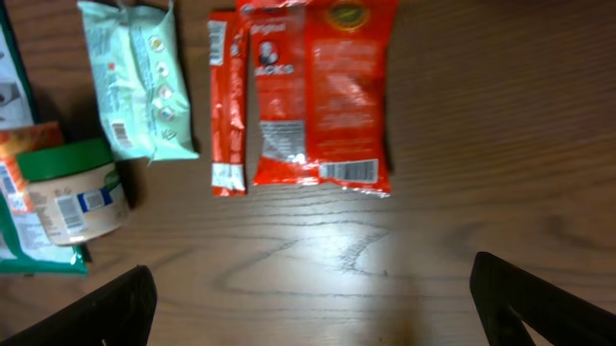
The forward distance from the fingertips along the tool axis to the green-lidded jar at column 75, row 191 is 15.2 centimetres.
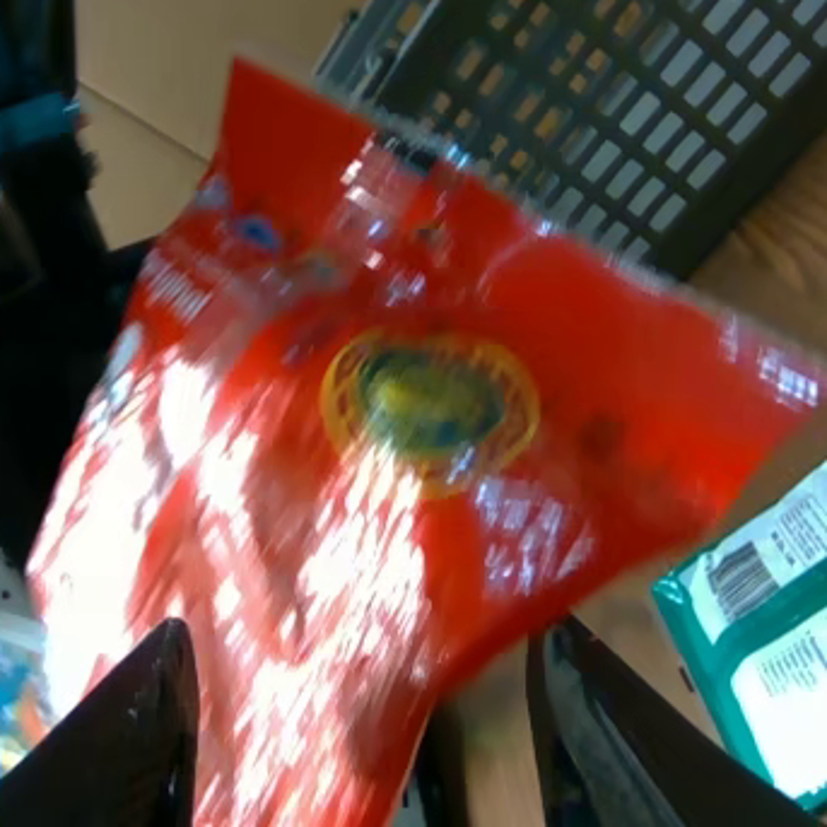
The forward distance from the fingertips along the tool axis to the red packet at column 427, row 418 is 2.5 centimetres.
